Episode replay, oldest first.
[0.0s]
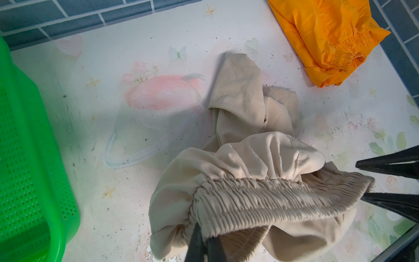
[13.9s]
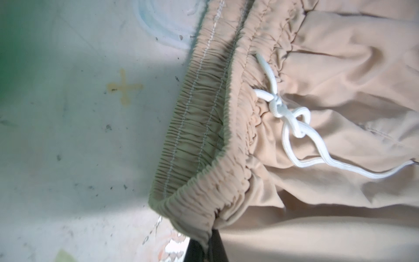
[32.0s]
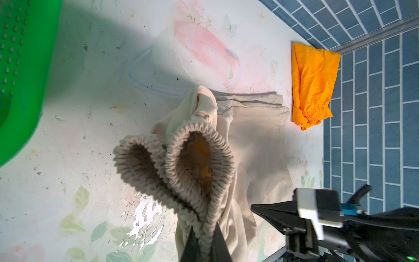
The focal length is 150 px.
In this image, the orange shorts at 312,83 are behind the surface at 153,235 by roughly 9 inches.
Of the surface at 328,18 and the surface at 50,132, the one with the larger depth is the surface at 328,18.
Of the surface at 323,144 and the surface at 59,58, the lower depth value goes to the surface at 59,58.
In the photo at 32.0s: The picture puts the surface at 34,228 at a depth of 7 inches.
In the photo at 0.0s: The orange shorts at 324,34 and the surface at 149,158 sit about 19 inches from each other.
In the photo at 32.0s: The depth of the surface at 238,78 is 15 inches.
